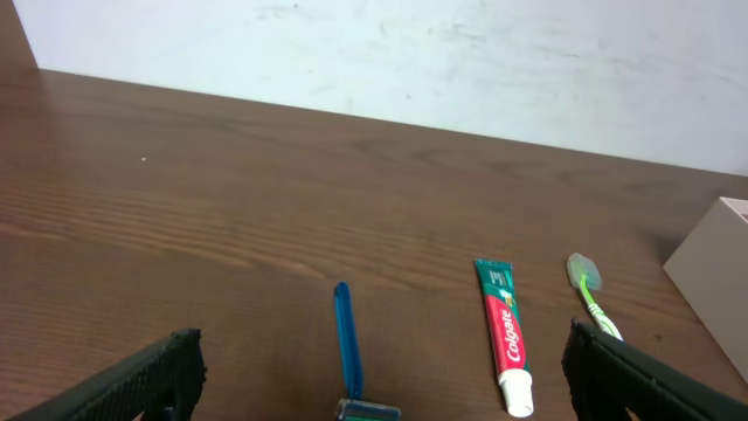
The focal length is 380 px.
How far should the end effector advance along its axis to be level with the green toothbrush? approx. 8.4 in
Quick one: is the green toothbrush leftward of the tool tip? Return a boolean. false
Please report the distance between the lens and the toothpaste tube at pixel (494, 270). approx. 13.4 in
Is the toothpaste tube to your left, gripper-wise? Return a boolean. false
